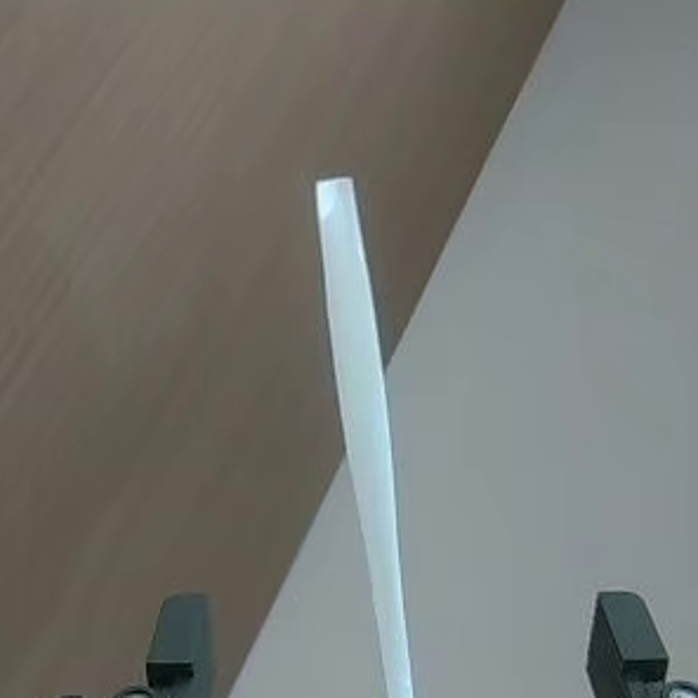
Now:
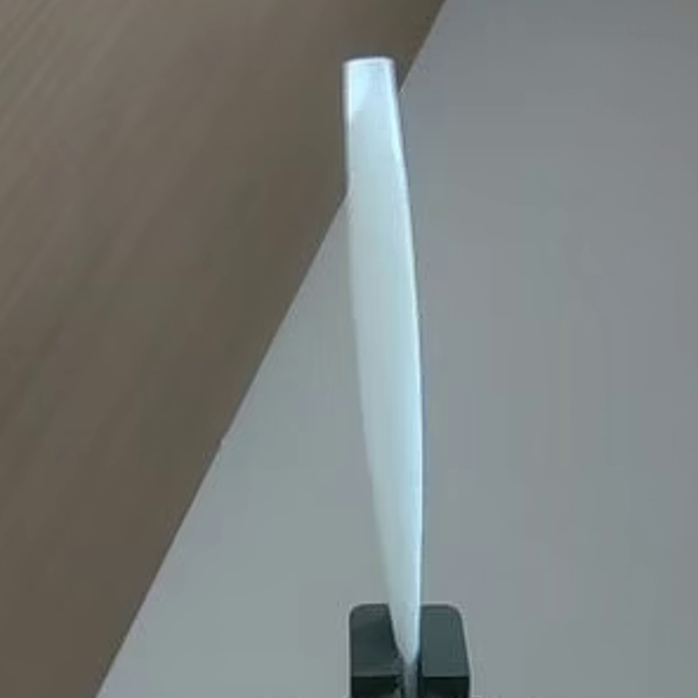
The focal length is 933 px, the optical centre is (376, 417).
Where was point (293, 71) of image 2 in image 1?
[394, 120]
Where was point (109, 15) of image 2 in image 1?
[219, 104]
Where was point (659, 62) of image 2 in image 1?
out of view
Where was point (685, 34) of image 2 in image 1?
out of view
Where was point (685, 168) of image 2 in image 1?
out of view
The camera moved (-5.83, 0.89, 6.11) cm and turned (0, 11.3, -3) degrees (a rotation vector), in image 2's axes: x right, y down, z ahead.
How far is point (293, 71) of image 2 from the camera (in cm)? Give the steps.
In image 1: (394, 120)
Lens distortion: small
Corrected for the turn = (394, 120) rotated by (0, -11.3, 3) degrees = (224, 112)
Shift in x = 224 - 293 = -69 px
Pixels from centre = 224 - 376 = -152 px
Depth = (focal length * move right - pixels from centre * move ahead) / shift = (933 * (-5.83) - (-152) * 6.11) / (-69) = (-5439.39 - (-928.72)) / (-69) = -4510.67 / (-69) = 65.4 cm
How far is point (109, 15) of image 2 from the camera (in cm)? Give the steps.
In image 1: (219, 104)
Lens distortion: small
Corrected for the turn = (219, 104) rotated by (0, -11.3, 3) degrees = (39, 74)
Shift in x = 39 - 109 = -70 px
Pixels from centre = 39 - 376 = -337 px
Depth = (focal length * move right - pixels from centre * move ahead) / shift = (933 * (-5.83) - (-337) * 6.11) / (-70) = (-5439.39 - (-2059.07)) / (-70) = -3380.32 / (-70) = 48.3 cm
